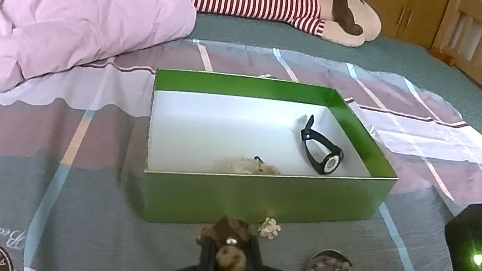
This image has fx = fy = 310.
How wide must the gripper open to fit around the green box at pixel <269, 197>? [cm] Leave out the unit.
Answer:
29.7
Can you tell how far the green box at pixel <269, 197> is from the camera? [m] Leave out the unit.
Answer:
0.301
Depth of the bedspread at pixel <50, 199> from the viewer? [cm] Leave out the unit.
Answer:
29.0
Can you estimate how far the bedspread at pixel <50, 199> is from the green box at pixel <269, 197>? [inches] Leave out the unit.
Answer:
8.9
